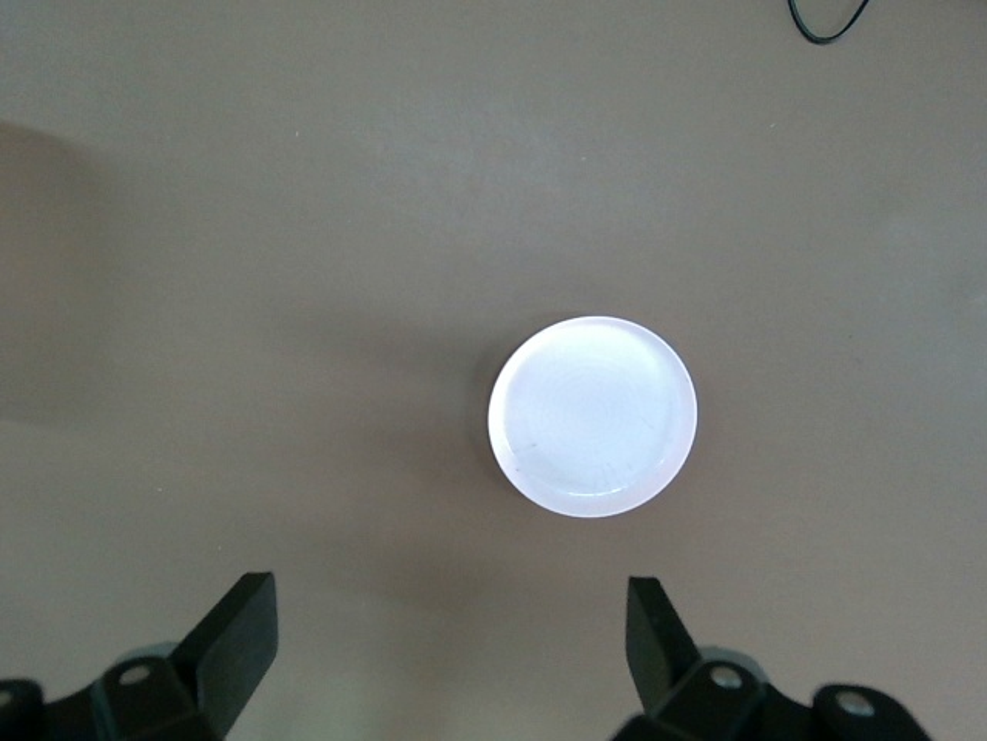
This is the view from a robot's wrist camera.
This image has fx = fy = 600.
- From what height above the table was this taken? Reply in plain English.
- It's 0.527 m up.
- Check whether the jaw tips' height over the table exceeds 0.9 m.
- no
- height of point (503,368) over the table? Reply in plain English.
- Its height is 0.019 m.
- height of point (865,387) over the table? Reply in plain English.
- Its height is 0.000 m.
